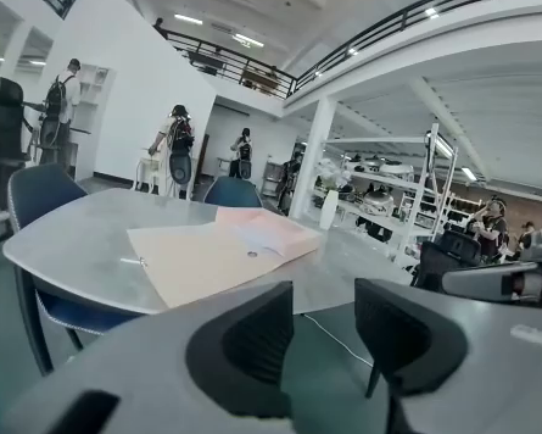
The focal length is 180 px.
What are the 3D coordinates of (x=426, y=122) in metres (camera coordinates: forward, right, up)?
(2.323, 2.818, 1.740)

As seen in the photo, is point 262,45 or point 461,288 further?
point 262,45

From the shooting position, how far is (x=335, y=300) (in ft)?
1.308

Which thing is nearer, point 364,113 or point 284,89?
point 364,113

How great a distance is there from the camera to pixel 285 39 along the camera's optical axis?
4938mm

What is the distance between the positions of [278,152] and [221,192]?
15.635 ft

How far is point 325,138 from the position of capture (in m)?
2.826

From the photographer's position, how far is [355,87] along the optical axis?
1.987 metres

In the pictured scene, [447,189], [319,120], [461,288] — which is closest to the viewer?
[461,288]

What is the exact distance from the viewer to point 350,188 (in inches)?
96.33

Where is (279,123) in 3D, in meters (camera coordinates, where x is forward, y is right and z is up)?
(5.401, 0.170, 2.928)

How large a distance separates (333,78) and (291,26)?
4415 millimetres

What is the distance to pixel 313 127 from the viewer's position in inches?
111.85

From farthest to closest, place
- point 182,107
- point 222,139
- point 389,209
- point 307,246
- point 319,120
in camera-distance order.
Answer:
point 222,139, point 319,120, point 182,107, point 389,209, point 307,246

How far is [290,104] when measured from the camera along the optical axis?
411.1 centimetres

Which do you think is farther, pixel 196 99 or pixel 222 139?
pixel 222 139

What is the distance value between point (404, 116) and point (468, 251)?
3.009 metres

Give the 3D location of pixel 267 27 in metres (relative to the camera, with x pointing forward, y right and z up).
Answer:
(4.640, -0.586, 6.560)

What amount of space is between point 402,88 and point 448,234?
7.447 ft

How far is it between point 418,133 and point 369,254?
13.213ft

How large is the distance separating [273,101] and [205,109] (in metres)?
2.225

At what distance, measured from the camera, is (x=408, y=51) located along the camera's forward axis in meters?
1.098

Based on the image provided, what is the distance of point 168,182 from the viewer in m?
2.573
